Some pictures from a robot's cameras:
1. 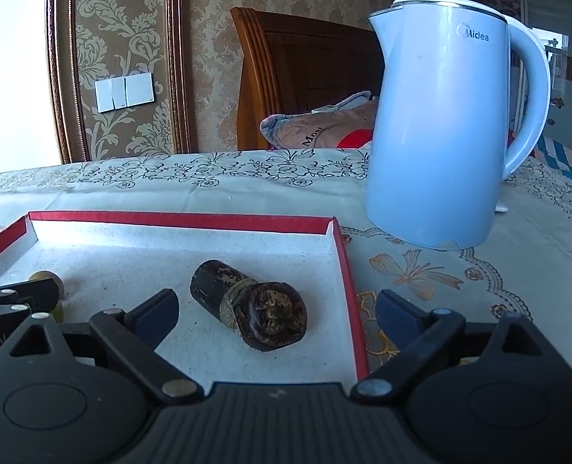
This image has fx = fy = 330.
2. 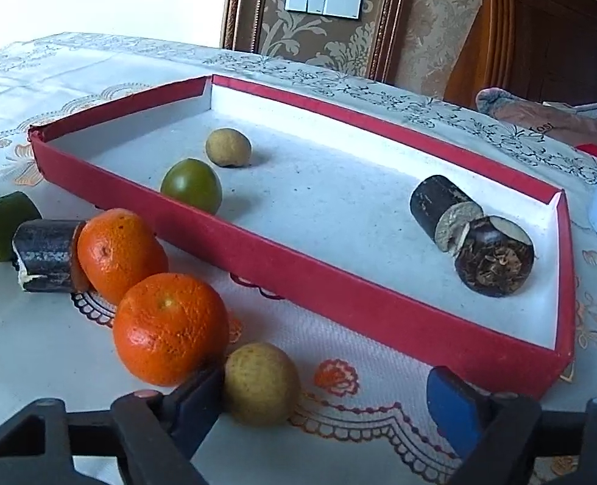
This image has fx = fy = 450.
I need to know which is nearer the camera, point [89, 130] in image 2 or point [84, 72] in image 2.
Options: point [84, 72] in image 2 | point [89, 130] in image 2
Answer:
point [89, 130] in image 2
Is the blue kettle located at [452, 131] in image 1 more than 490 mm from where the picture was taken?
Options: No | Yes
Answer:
No
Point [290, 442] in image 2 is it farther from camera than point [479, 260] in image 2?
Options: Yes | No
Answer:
No
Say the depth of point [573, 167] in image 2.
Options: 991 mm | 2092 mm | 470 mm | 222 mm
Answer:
470 mm
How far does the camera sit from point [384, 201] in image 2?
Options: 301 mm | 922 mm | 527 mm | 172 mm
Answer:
301 mm
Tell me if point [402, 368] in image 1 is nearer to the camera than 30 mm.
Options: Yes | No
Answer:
No
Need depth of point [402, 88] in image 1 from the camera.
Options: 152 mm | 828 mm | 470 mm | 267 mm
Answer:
267 mm
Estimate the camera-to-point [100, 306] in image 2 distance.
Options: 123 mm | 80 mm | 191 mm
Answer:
191 mm
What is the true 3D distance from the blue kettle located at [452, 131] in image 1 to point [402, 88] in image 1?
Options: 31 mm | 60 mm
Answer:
60 mm
